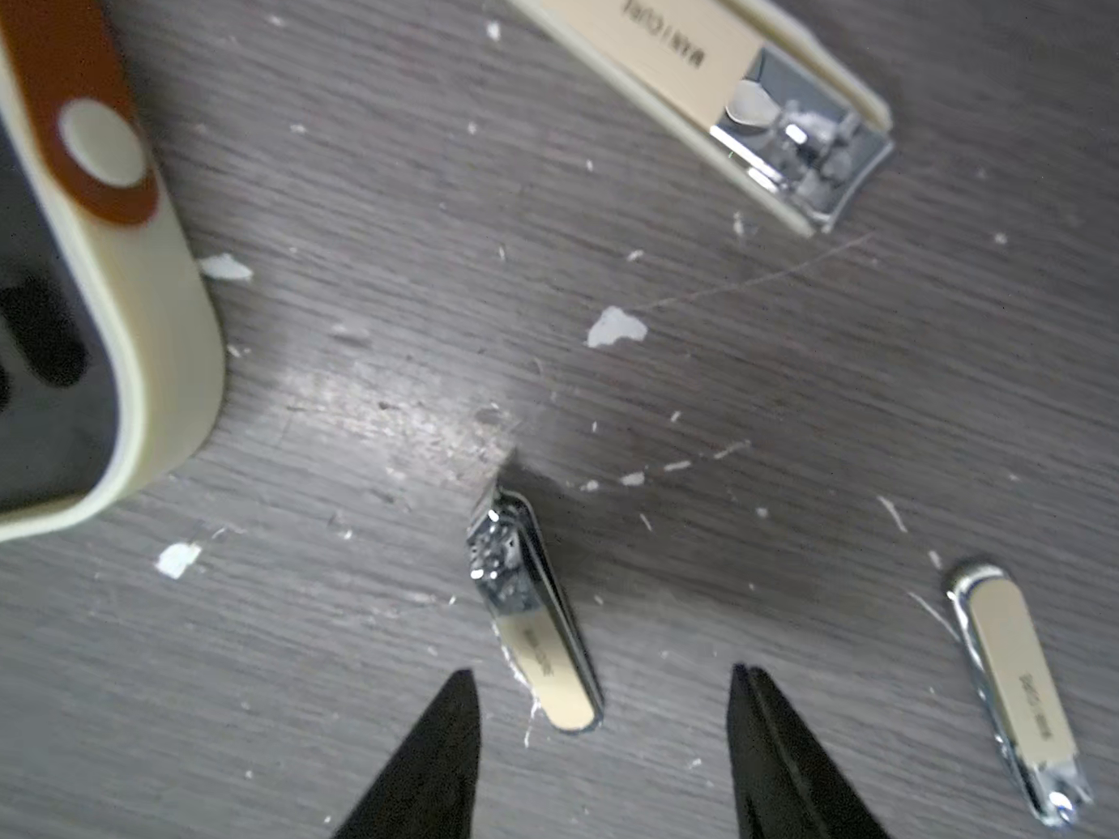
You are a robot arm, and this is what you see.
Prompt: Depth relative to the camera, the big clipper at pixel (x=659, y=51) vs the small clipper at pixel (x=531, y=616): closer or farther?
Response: closer

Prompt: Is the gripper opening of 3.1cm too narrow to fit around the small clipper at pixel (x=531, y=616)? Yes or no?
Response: no

